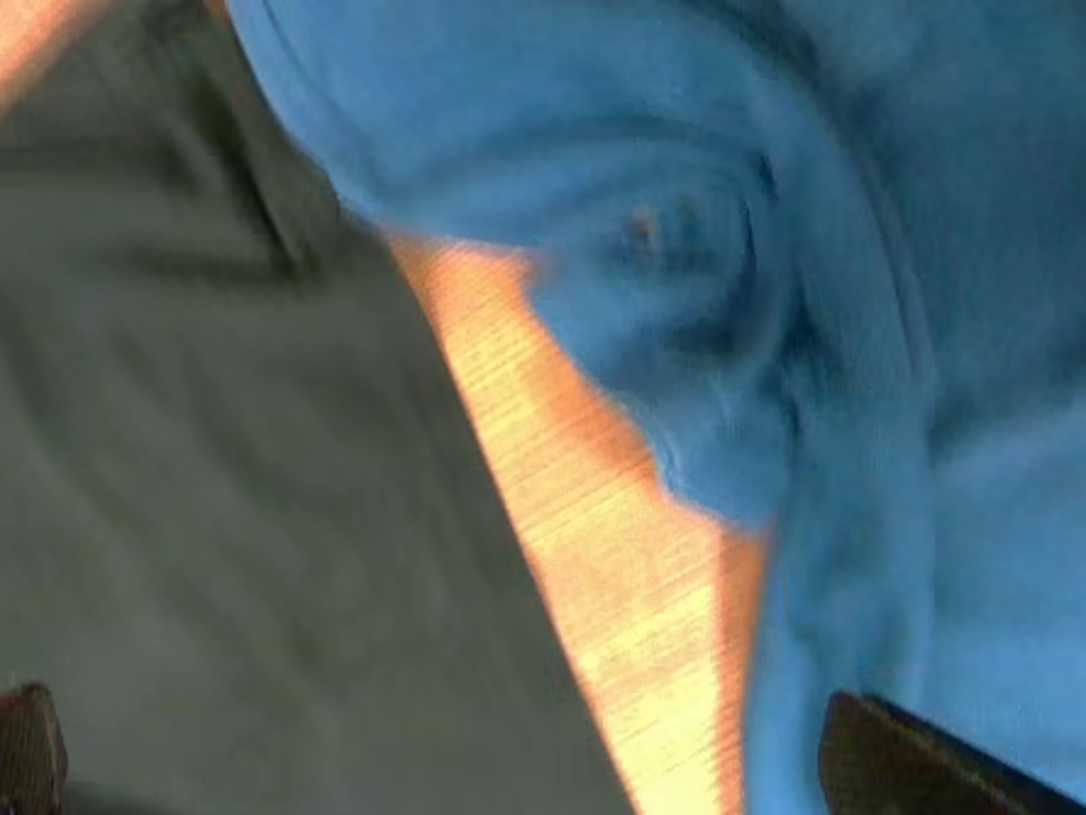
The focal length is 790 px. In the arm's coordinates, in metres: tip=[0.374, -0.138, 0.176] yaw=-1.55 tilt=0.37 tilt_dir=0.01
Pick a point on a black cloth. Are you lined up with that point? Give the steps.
Black cloth: at (84, 459)
Going straight down, the gripper lands at: (459, 508)
Offset right in the image ~ -0.133 m
Offset up in the image ~ 0.017 m
Image right, in the arm's axes = (cos(yaw), sin(yaw)) = (cos(-1.55), sin(-1.55)) = (0.021, -1.000)
Image up, in the arm's axes = (-sin(yaw), cos(yaw)) = (1.000, 0.021)
Move = offset right * image right + offset up * image up = -0.133 * (0.021, -1.000) + 0.017 * (1.000, 0.021) = (0.014, 0.133) m
New position = tip + move = (0.374, -0.138) + (0.014, 0.133) = (0.388, -0.005) m
Distance to move = sqrt(0.014**2 + 0.133**2) = 0.134 m
Lined up (within 0.02 m)? 0.134 >= 0.02, so no
